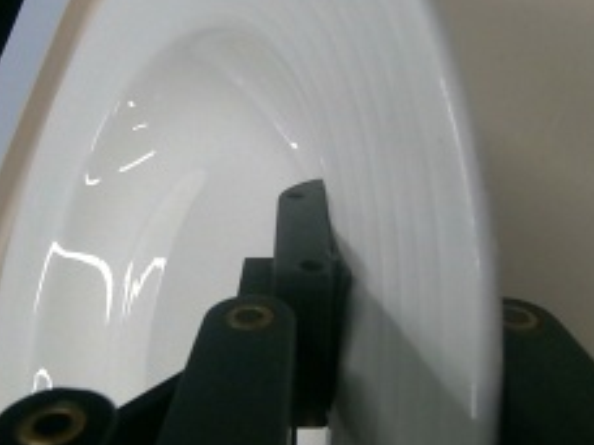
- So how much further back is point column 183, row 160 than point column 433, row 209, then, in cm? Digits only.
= 11.0
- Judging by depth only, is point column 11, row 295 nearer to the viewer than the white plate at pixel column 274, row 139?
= no
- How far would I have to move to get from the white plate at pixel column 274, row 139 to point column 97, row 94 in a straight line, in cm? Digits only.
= 8.1
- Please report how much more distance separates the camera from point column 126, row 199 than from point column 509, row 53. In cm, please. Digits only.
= 6.5
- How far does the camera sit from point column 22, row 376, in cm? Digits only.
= 18.8
